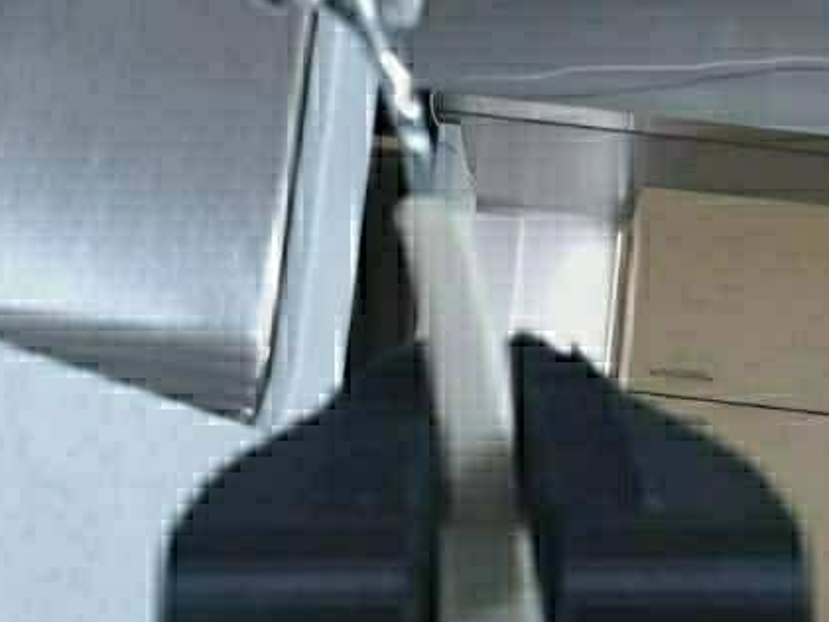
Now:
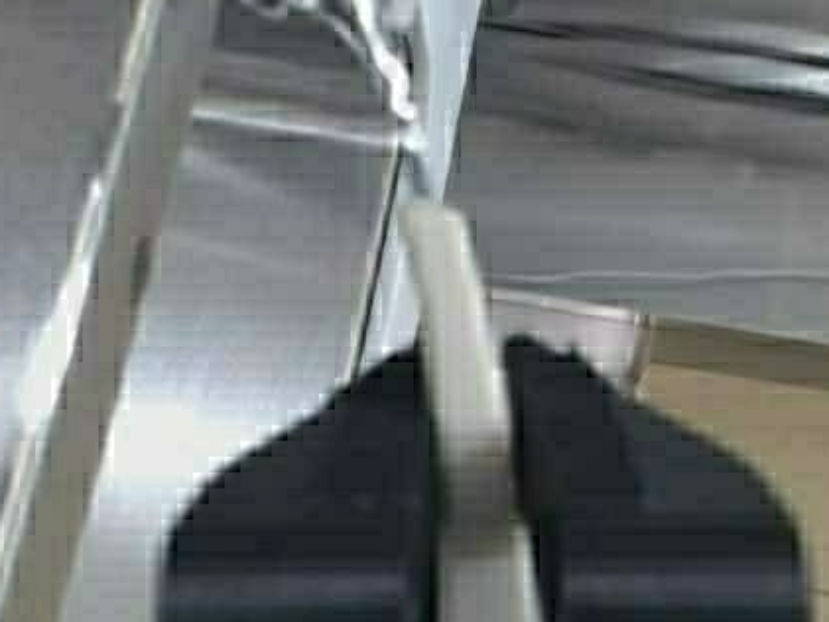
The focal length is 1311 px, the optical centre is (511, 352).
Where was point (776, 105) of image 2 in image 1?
out of view
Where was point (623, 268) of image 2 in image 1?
[611, 65]
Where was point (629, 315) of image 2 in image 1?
[624, 120]
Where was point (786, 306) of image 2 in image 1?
[785, 96]
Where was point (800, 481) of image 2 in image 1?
[804, 296]
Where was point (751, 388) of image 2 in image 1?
[750, 204]
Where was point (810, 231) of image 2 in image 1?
[807, 16]
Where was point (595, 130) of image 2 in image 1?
out of view
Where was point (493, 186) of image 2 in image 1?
out of view
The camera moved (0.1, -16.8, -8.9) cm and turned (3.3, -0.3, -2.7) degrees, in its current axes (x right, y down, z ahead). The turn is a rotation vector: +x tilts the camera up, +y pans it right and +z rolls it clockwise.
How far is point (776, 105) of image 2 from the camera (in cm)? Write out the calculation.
Match in image 1: out of view, so can't triangulate
Depth by eye ≈ 202.2 cm
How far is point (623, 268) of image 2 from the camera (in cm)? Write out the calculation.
Match in image 1: (611, 65)
Lens distortion: small
Corrected for the turn = (611, 65) rotated by (-3.3, 0.3, 2.7) degrees = (628, 148)
Shift in y = 148 - 268 = -120 px
Pixels from centre = 148 - 352 = -204 px
Depth = (focal length * move down - pixels from centre * move ahead) / shift = (1311 * (-16.8) - (-204) * (-8.9)) / (-120) = (-22024.8 - 1815.6) / (-120) = -23840.4 / (-120) = 198.7 cm
